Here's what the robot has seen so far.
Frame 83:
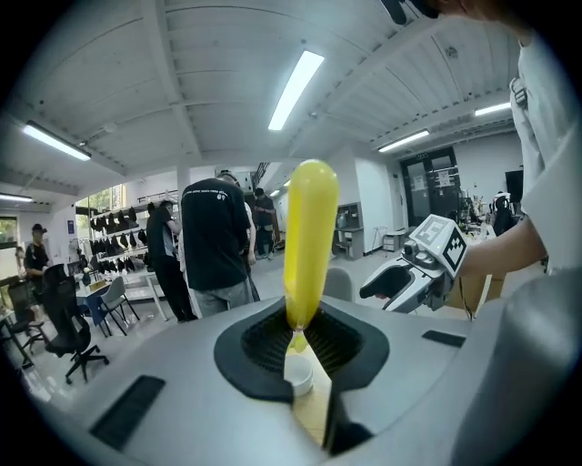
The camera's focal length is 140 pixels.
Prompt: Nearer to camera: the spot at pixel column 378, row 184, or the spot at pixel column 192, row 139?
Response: spot at pixel column 192, row 139

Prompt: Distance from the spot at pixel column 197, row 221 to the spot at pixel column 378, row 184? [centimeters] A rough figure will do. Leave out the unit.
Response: 402

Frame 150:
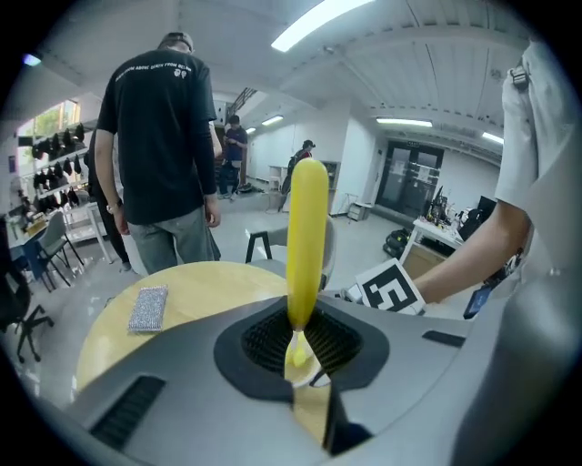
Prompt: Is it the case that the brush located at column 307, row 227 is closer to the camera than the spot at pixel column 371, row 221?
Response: yes

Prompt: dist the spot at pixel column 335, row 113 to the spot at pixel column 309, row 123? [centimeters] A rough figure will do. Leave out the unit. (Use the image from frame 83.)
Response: 50

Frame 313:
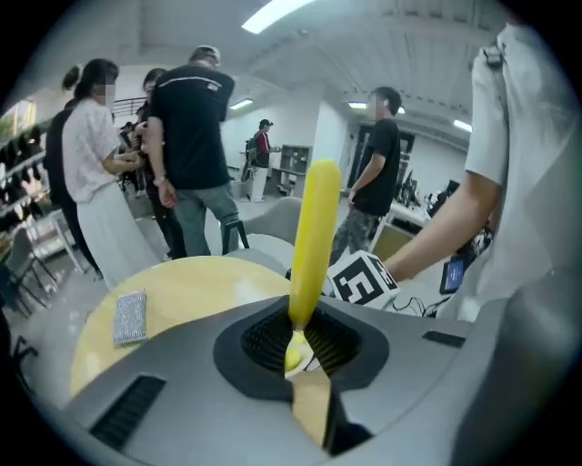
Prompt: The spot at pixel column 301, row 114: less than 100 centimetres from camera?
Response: no

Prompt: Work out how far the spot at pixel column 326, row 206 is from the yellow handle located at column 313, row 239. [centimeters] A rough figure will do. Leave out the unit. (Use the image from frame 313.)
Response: 2

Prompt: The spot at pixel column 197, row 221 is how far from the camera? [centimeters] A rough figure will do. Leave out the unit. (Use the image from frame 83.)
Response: 70

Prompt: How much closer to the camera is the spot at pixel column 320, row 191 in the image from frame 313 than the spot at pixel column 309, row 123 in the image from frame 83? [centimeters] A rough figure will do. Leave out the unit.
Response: 199

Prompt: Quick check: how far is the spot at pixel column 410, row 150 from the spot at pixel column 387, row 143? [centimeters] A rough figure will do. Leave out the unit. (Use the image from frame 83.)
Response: 98

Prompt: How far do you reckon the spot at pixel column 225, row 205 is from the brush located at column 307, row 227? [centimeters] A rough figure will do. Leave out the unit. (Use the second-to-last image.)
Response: 303

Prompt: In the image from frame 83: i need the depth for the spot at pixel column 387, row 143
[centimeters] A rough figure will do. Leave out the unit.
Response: 265

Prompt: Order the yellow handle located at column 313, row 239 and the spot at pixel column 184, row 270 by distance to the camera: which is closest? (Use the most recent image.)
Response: yellow handle located at column 313, row 239

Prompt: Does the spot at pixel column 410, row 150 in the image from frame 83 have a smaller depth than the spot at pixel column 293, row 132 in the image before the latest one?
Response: yes

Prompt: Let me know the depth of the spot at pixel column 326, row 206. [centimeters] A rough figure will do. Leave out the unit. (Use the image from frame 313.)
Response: 8

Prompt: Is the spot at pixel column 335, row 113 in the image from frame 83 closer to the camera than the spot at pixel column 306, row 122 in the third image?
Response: yes

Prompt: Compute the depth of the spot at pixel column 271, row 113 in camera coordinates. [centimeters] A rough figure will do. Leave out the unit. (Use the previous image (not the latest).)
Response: 368

